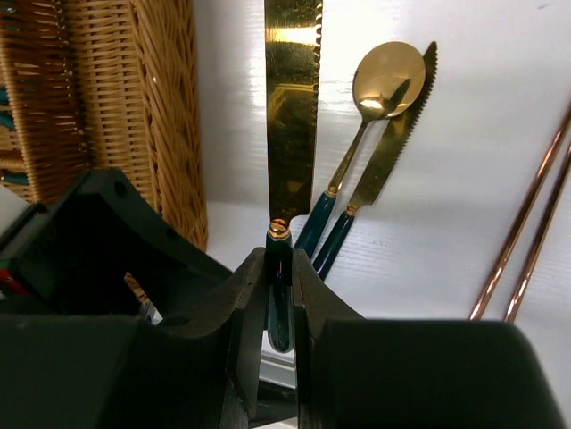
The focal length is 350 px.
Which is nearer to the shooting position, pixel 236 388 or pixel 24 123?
pixel 236 388

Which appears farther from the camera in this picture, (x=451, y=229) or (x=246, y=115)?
(x=246, y=115)

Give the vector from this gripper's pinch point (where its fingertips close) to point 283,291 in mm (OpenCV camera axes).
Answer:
(2, 14, -3)

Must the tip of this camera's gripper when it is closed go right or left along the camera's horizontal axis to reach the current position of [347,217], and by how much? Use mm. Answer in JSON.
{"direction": "right", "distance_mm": 44}

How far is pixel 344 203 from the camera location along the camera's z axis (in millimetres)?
246

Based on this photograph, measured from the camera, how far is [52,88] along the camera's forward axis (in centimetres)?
27.1

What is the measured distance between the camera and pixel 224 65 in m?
0.249

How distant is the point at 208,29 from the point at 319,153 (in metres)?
0.118

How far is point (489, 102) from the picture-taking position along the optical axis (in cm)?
20.1

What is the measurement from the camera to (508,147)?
204 mm

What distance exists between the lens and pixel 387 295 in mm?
256

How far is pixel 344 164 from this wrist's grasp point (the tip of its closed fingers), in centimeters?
10.9

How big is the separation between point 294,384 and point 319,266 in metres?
0.127

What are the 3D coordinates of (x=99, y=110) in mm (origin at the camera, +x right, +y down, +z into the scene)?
(-162, -85, 289)

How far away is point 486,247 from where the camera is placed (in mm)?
223

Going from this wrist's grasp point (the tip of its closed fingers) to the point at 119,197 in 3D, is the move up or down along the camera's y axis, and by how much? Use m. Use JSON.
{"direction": "up", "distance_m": 0.026}

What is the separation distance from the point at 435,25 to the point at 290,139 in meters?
0.142

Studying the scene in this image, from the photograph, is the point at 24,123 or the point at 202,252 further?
the point at 24,123

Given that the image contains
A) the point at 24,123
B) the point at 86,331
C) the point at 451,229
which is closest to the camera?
the point at 86,331

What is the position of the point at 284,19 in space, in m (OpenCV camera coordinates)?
(-0.003, -0.057, 0.103)

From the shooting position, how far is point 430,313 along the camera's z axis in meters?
0.249

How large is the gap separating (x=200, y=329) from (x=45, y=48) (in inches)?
11.78

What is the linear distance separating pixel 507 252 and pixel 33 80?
35.1 cm

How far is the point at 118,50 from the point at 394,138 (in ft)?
0.722

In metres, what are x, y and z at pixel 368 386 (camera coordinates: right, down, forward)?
(0.007, 0.015, 0.030)

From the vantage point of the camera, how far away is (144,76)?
0.676 ft

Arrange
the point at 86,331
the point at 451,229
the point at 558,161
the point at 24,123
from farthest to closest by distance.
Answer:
the point at 24,123
the point at 451,229
the point at 558,161
the point at 86,331
